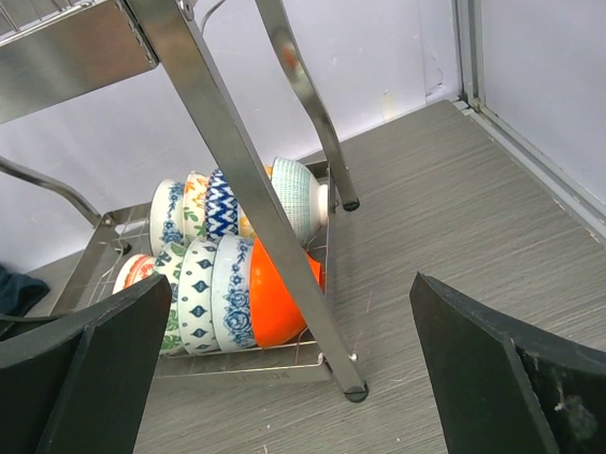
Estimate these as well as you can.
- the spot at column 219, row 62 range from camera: 60 cm
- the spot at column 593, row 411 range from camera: 6 cm
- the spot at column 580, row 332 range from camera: 37 cm
